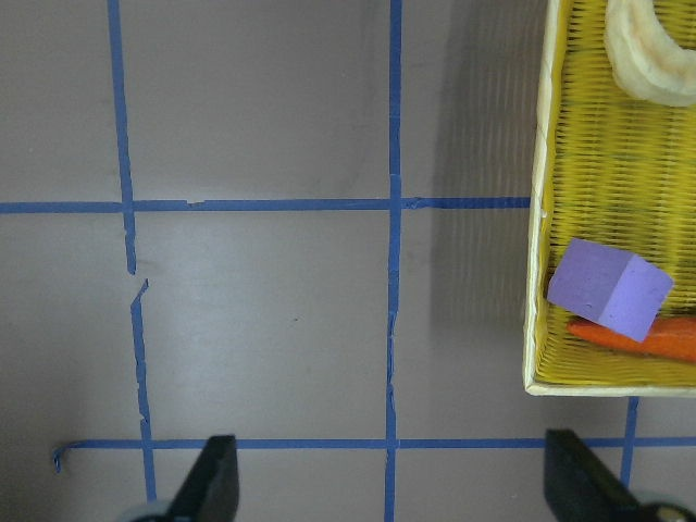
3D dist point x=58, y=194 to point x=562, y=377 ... 0.469 metres
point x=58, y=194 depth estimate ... 0.458 metres
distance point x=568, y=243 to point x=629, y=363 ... 0.117 metres
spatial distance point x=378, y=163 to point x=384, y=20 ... 0.120 metres
